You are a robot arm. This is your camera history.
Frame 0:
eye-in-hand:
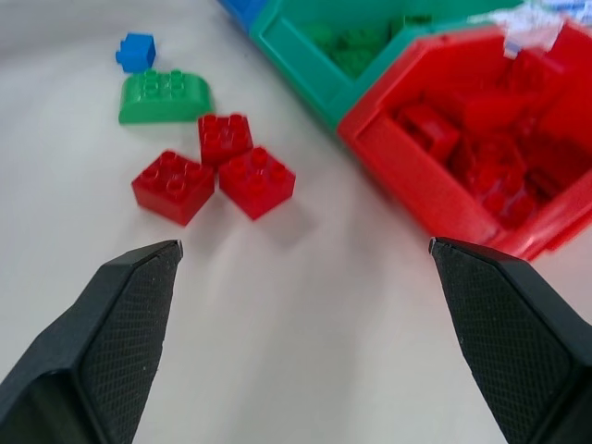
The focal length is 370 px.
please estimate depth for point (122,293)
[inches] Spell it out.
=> three inches
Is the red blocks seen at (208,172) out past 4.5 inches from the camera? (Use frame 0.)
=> yes
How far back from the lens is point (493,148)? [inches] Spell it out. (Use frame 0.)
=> eight inches
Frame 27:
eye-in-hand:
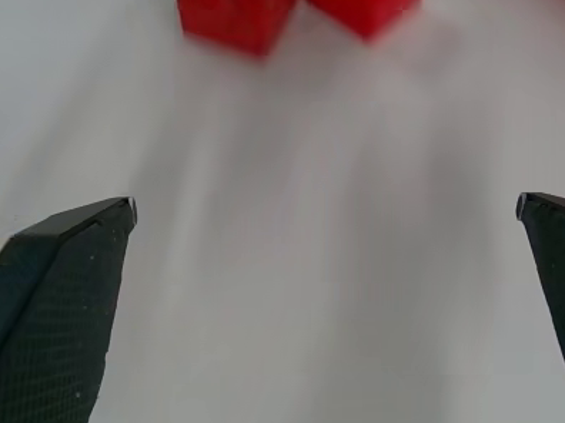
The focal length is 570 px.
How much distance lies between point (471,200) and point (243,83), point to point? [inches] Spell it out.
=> three inches
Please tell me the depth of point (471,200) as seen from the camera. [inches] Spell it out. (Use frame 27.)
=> six inches
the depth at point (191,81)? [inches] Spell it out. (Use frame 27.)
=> seven inches
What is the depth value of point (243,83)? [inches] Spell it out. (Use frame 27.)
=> seven inches
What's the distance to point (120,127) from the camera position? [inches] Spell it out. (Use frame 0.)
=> nine inches
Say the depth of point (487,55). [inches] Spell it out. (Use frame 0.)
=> nine inches
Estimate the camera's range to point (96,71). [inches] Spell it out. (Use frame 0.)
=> eleven inches
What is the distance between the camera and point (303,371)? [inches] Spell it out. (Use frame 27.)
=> six inches
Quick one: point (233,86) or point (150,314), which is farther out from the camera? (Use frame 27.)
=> point (233,86)
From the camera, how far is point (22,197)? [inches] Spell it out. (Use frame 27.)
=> six inches
